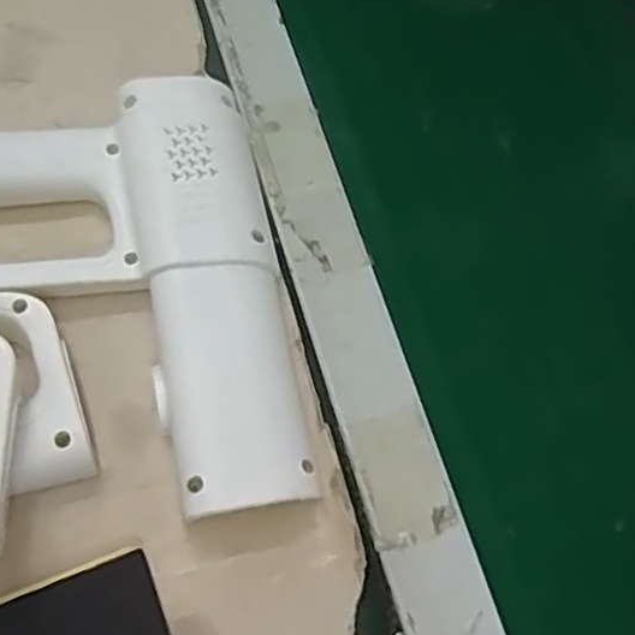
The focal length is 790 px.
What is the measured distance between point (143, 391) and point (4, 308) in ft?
0.234

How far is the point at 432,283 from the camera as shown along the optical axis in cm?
41.0

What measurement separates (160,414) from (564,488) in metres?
0.209

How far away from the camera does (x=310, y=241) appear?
15.20 inches

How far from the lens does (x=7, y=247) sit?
0.381 meters

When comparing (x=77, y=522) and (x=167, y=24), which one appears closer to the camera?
(x=77, y=522)

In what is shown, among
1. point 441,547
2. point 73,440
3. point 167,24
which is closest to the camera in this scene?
point 73,440

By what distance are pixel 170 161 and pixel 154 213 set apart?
0.086ft

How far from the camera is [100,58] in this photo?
405 millimetres

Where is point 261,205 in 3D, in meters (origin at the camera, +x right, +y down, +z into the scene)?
(-0.027, -0.053, 0.370)

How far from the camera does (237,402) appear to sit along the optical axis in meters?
0.350

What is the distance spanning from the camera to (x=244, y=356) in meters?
0.355

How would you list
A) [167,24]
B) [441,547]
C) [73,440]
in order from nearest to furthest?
[73,440]
[441,547]
[167,24]

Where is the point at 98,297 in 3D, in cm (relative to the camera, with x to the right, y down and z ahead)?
(-9.9, -0.9, 34.9)

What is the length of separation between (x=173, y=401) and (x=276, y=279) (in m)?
0.072

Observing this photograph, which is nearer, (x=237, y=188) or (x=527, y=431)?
(x=237, y=188)

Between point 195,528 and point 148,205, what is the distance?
0.144m

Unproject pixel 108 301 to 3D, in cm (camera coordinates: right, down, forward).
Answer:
(-9.4, -0.7, 35.1)

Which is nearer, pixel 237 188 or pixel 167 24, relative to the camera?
pixel 237 188

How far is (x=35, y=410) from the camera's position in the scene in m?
0.330

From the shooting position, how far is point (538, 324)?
0.421 meters

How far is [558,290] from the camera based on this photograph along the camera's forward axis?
42.1 cm

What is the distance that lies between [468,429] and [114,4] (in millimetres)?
294
